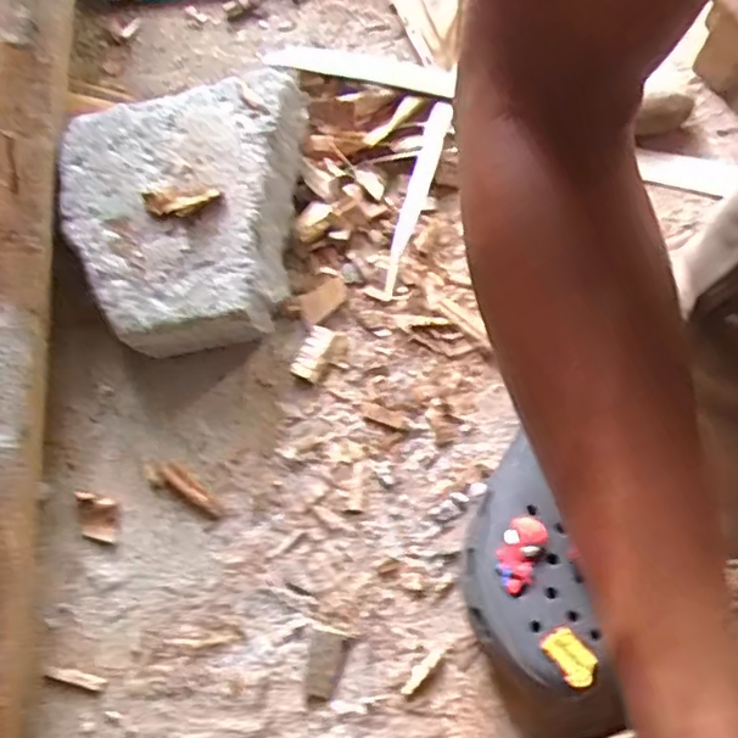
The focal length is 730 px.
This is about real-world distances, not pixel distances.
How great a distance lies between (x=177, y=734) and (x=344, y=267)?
0.353 meters

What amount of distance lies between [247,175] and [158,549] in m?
0.279

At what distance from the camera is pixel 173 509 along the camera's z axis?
1.721 feet

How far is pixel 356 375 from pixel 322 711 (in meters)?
0.234

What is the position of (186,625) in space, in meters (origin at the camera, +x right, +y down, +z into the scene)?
(-0.123, 0.173, 0.494)

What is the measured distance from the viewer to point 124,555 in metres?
0.515

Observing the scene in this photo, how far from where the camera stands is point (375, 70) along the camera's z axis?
0.655 metres

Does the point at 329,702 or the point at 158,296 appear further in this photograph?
the point at 158,296

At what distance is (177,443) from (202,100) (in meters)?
0.266

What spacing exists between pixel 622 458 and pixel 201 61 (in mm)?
591

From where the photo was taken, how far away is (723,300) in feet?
0.879

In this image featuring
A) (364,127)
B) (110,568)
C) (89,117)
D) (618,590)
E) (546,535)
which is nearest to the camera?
(618,590)

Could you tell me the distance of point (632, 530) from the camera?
0.253 meters

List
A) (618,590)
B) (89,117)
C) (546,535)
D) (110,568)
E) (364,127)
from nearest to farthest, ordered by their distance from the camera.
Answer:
(618,590)
(546,535)
(110,568)
(89,117)
(364,127)

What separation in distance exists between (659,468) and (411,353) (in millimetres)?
315

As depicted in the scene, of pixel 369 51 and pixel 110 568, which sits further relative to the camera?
pixel 369 51

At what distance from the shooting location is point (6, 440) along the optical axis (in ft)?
1.587

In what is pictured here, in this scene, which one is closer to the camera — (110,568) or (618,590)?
(618,590)

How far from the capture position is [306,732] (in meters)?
0.466

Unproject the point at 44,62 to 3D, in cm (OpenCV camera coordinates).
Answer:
(-25.5, -24.1, 57.4)

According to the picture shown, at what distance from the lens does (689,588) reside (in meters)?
0.250

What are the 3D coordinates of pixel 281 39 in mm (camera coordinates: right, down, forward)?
(-81, -306, 680)

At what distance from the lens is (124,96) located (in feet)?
2.169
